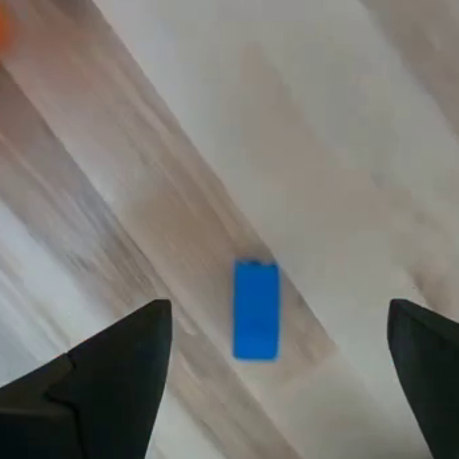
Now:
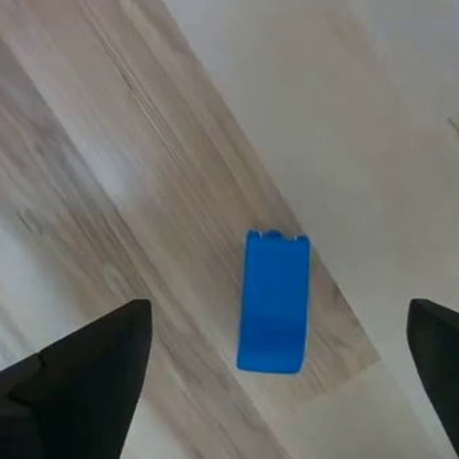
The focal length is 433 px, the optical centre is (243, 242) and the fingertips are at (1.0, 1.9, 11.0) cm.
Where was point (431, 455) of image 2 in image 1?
[392, 429]
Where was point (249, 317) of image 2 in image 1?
[240, 322]
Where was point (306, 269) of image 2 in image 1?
[277, 286]
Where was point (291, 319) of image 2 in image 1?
[268, 322]
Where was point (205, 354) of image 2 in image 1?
[208, 350]
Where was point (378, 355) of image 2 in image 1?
[335, 345]
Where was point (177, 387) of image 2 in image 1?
[188, 376]
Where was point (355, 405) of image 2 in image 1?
[323, 386]
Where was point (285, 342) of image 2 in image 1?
[265, 339]
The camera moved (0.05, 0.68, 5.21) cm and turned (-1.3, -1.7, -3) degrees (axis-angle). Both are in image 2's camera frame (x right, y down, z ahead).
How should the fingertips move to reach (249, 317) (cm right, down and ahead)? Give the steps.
In image 1: (240, 322)
Lens distortion: small
With the camera's turn undone = (240, 322) rotated by (1.3, 1.7, 3) degrees = (249, 312)
Shift in y = 312 − 317 = -5 px, too small to triangulate
Estimated depth ≈ 11.5 cm
Right of the camera = (x − centre x) × depth ÷ focal length = (249 − 243) × 11.5 ÷ 433 = 0.2 cm
Down from the camera = (y − centre y) × depth ÷ focal length = (317 − 242) × 11.5 ÷ 433 = 2.0 cm
Offset = (right, down, depth) − fingertips = (0.2, 2.0, 11.5) − (1.0, 1.9, 11.0) = (-0.8, 0.1, 0.5) cm
Between the fingers? yes
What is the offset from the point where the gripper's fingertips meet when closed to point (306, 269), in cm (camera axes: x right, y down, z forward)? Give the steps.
In image 1: (277, 286)
Lens distortion: small
With the camera's turn undone = (277, 286) rotated by (1.3, 1.7, 3) degrees = (288, 278)
Shift in x = 288 − 306 = -18 px
Pixels from centre = 288 − 243 = 45 px
Depth = (focal length × move right − pixels from centre × move ahead) ÷ shift = (433 × 0.05 − 45 × 5.21) ÷ (-18) = (21.65 − 234.45) ÷ (-18) = -212.8 ÷ (-18) = 11.8 cm
Right of the camera = (x − centre x) × depth ÷ focal length = (306 − 243) × 11.8 ÷ 433 = 1.7 cm
Down from the camera = (y − centre y) × depth ÷ focal length = (269 − 242) × 11.8 ÷ 433 = 0.7 cm
Offset = (right, down, depth) − fingertips = (1.7, 0.7, 11.8) − (1.0, 1.9, 11.0) = (0.7, -1.2, 0.8) cm
Between the fingers? maybe
